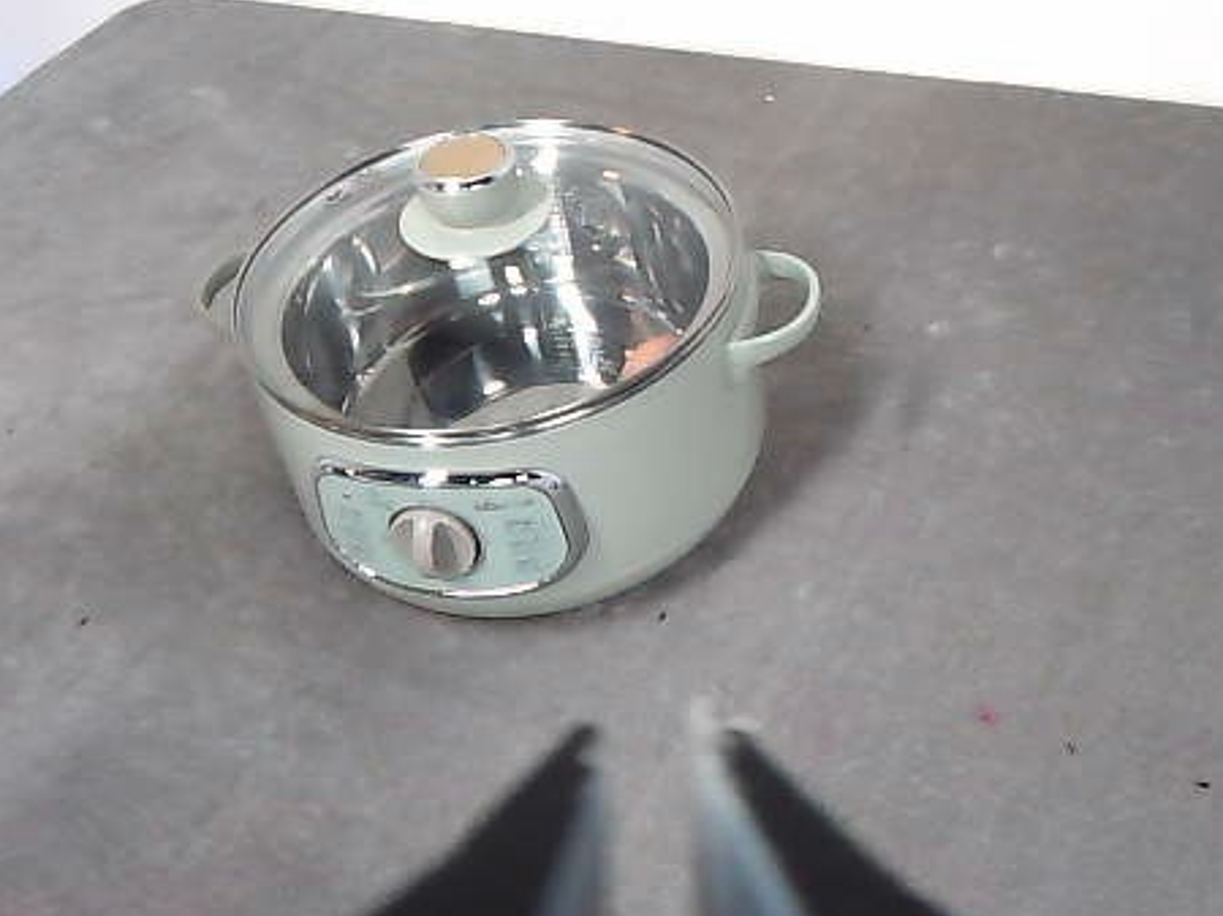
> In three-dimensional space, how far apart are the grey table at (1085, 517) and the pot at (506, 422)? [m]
Looks like 0.295 meters.
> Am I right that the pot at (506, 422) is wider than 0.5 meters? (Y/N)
N
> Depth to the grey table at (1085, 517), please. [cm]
Its depth is about 60.8 centimeters.
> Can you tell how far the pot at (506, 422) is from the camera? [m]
Its depth is about 0.505 meters.
